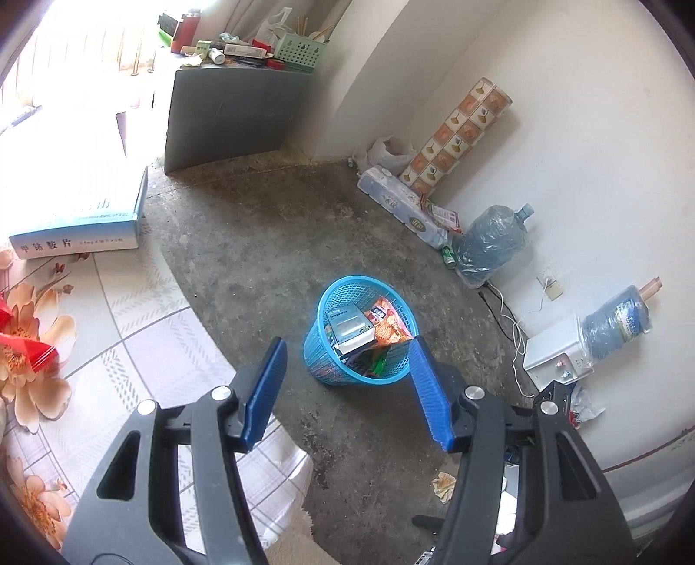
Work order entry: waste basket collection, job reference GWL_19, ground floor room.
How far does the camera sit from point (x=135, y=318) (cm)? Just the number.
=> 13.2
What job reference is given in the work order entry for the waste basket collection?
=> The job reference is GWL_19.
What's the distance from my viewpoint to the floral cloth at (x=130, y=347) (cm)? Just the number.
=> 12.2
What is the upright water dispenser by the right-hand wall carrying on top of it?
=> A water bottle
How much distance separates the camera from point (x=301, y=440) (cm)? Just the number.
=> 55.6
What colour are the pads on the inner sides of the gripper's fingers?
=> Blue
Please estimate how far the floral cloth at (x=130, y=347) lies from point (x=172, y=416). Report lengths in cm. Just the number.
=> 9.8
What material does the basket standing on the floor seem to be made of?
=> Plastic
